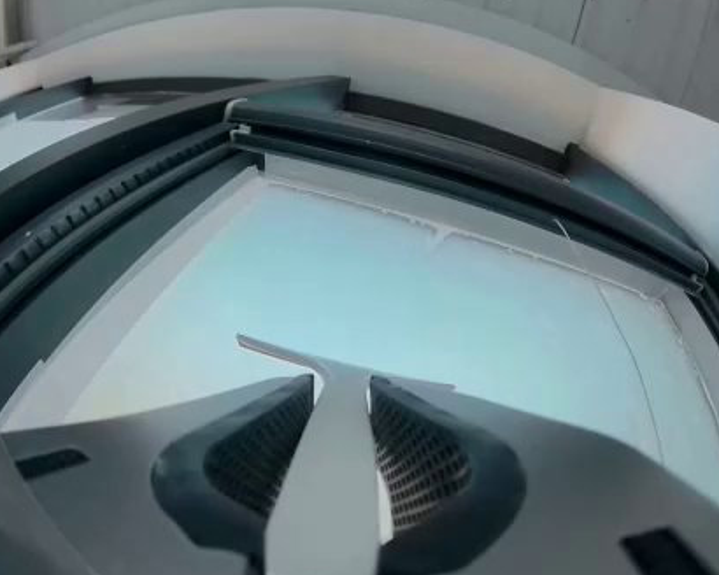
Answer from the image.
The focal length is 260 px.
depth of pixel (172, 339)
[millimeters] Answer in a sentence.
From the viewpoint of this photo, pixel (172, 339) is 182 mm away.
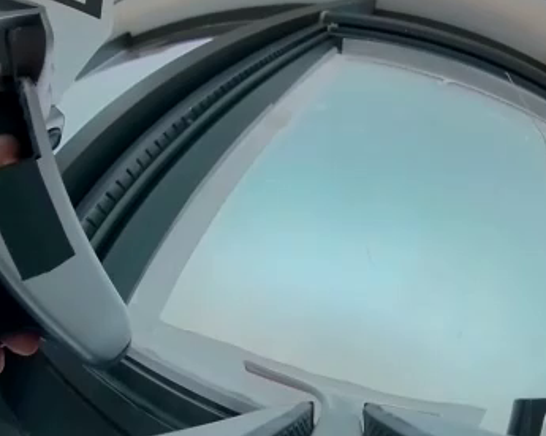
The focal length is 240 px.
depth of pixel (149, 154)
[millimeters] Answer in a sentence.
From the viewpoint of this photo, pixel (149, 154) is 257 mm away.
